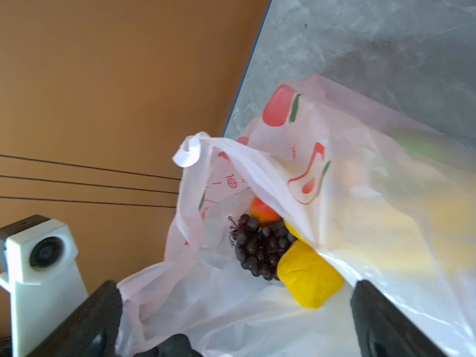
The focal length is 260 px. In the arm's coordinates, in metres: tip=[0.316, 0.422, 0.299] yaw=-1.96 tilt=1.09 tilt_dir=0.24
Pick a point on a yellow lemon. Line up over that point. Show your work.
Yellow lemon: pixel (309, 274)
Going straight down, the gripper lands at: (444, 263)
Gap right in the image: about -0.123 m
Gap up in the image: about -0.016 m
Image right, in the arm's axes = (cos(yaw), sin(yaw)) = (cos(-1.96), sin(-1.96)) = (-0.379, -0.925)
Image up, in the arm's axes = (-sin(yaw), cos(yaw)) = (0.925, -0.379)
Move = gap right * image right + gap up * image up = -0.123 * (-0.379, -0.925) + (-0.016) * (0.925, -0.379) = (0.032, 0.120) m
New position = tip + move = (0.316, 0.422) + (0.032, 0.120) = (0.348, 0.542) m
Length of the move = sqrt(0.032^2 + 0.120^2) = 0.124 m
Already lined up (within 0.02 m)? 0.124 >= 0.02, so no
